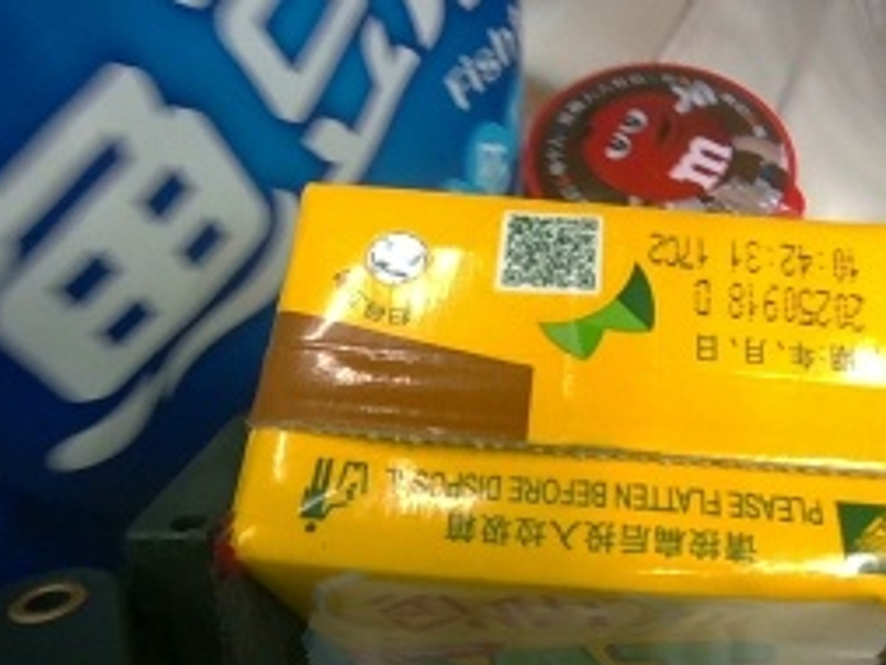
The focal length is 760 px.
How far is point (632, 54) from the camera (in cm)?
21.7
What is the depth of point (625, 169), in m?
0.176
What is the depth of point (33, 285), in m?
0.076
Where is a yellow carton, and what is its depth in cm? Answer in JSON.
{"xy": [506, 463], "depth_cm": 5.7}
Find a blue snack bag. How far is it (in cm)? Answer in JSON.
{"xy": [36, 159], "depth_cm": 7.2}
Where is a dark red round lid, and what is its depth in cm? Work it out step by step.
Location: (653, 134)
Edge pixels: (533, 125), (788, 145)
Apparent size = sqrt((788 - 533)^2 + (145 - 125)^2) = 256 px
Physical size: about 6.1 cm
Distance from the camera = focal length * physical size / apparent size = 760 * 6.1 / 256 = 18.1 cm
